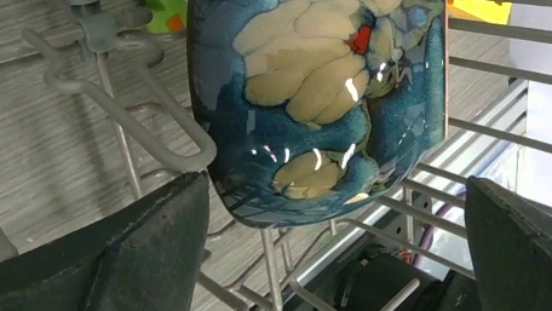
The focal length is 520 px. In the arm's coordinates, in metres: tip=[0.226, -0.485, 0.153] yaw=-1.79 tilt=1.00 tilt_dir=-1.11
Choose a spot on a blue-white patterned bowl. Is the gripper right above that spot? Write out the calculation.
Blue-white patterned bowl: pixel (316, 16)
Going straight down, the gripper lands at: (327, 181)
Gap right in the image: about -0.001 m
Gap up in the image: about 0.048 m
Image right, in the arm's axes = (cos(yaw), sin(yaw)) = (cos(-1.79), sin(-1.79)) = (-0.217, -0.976)
Image up, in the arm's axes = (-sin(yaw), cos(yaw)) = (0.976, -0.217)
Move = gap right * image right + gap up * image up = -0.001 * (-0.217, -0.976) + 0.048 * (0.976, -0.217) = (0.047, -0.009) m
New position = tip + move = (0.226, -0.485) + (0.047, -0.009) = (0.273, -0.494) m
Length of the move = sqrt(0.047^2 + (-0.009)^2) = 0.048 m
Lined up (within 0.02 m)? 0.048 >= 0.02, so no
